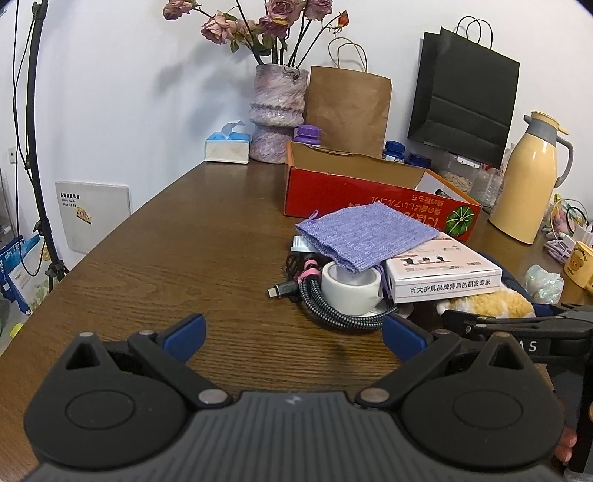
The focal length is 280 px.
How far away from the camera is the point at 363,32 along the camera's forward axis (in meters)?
0.55

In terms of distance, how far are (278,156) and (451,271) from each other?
1.735ft

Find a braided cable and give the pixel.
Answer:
[334, 315]

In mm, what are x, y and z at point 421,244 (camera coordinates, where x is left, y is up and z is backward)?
(-130, 3, -264)

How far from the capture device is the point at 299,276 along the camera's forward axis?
0.811ft

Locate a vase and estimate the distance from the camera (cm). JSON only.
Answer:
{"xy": [278, 111], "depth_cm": 56.8}

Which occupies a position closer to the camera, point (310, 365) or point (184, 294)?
point (310, 365)

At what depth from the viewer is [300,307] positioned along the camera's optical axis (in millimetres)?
235

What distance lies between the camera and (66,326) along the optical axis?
0.530 ft

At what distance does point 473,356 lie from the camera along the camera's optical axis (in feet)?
0.25

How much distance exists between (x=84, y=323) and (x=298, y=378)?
17.5cm

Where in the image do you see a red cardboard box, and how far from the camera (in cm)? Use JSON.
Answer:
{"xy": [371, 193], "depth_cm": 36.9}

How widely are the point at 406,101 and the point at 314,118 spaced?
0.27m

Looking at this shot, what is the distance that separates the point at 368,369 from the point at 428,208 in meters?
0.29

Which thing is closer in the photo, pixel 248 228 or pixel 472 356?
pixel 472 356

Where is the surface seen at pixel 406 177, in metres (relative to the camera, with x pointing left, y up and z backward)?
(-0.256, 0.159, -0.586)

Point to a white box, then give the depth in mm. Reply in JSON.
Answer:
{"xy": [441, 274], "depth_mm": 189}

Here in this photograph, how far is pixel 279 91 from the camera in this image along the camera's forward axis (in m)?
0.54

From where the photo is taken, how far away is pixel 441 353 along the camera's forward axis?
77mm

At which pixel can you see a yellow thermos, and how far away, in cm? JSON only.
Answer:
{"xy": [526, 178], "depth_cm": 44.1}

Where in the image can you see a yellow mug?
(580, 263)

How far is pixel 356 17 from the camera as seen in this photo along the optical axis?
20.69 inches

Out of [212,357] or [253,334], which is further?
[253,334]
